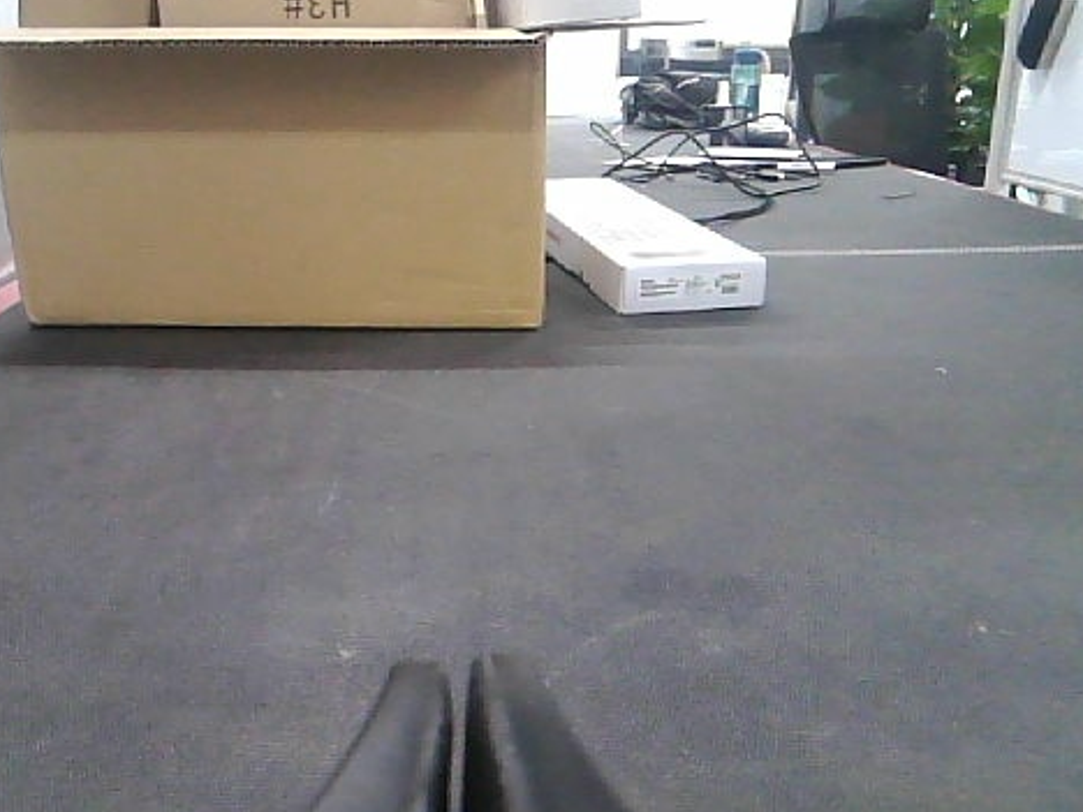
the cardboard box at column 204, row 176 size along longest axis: 0.444 m.
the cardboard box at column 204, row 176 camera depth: 0.944 m.
